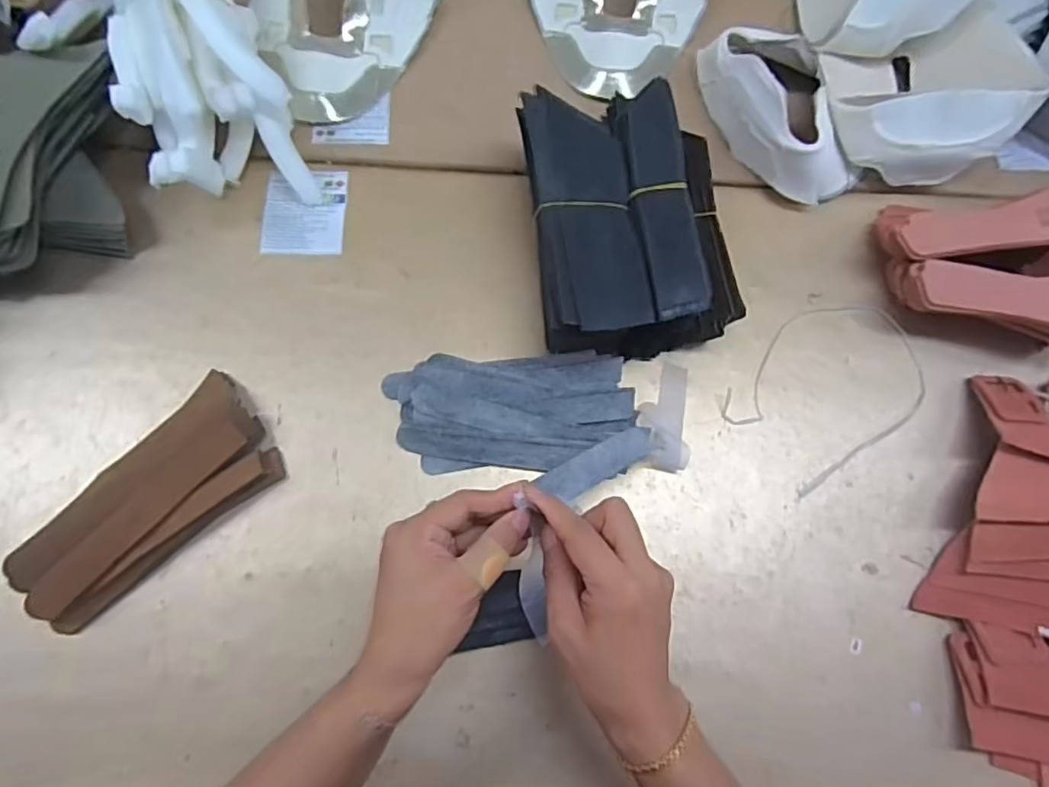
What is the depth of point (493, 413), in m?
0.48
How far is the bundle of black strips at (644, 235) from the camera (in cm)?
50.8
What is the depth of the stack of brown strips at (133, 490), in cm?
45.7
